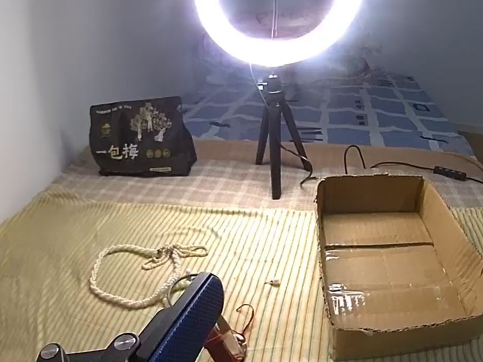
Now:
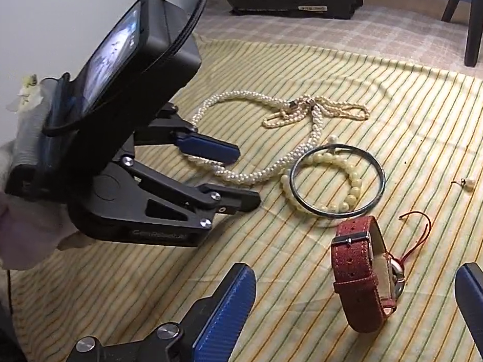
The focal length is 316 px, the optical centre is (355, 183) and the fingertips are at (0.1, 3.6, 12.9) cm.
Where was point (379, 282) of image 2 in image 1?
[230, 346]
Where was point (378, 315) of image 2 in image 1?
out of view
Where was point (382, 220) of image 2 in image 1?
[226, 313]
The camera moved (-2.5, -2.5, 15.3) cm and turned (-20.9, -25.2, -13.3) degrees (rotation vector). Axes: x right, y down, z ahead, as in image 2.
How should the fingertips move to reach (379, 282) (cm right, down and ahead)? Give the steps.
Same point in image 1: (230, 346)
Lens distortion: too large to triangulate
Depth ≈ 17.3 cm
Right of the camera ≈ 1.3 cm
Down from the camera ≈ 5.6 cm
Offset = (right, down, depth) − fingertips = (1.3, 5.6, 17.3) − (0.1, 3.6, 12.9) = (1.2, 2.0, 4.4) cm
Between the fingers? no
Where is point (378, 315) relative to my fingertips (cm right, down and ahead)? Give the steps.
Same point in image 1: out of view, so can't triangulate
Depth ≈ 14.7 cm
Right of the camera ≈ 1.1 cm
Down from the camera ≈ 6.6 cm
Offset = (right, down, depth) − fingertips = (1.1, 6.6, 14.7) − (0.1, 3.6, 12.9) = (1.0, 3.0, 1.8) cm
Between the fingers? no
